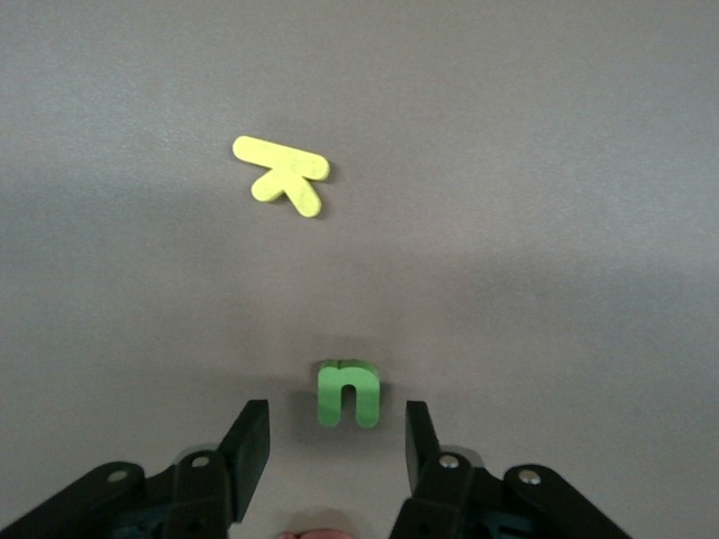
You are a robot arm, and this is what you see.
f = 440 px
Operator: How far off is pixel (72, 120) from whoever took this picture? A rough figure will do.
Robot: 16 cm
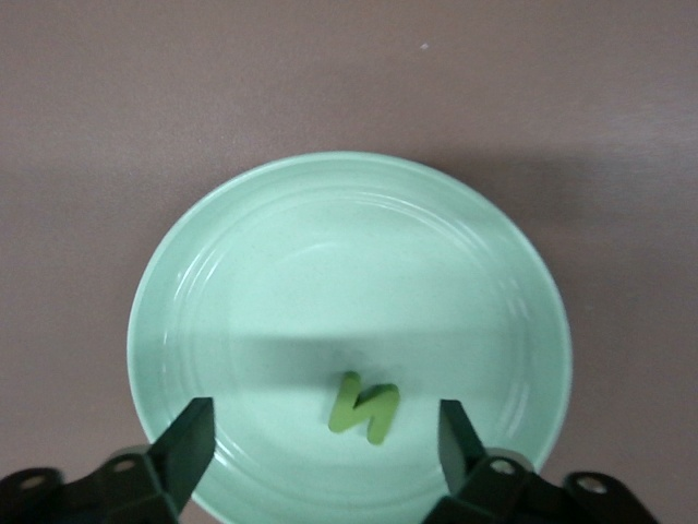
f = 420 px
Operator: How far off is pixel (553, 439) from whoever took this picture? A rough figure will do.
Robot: 19 cm
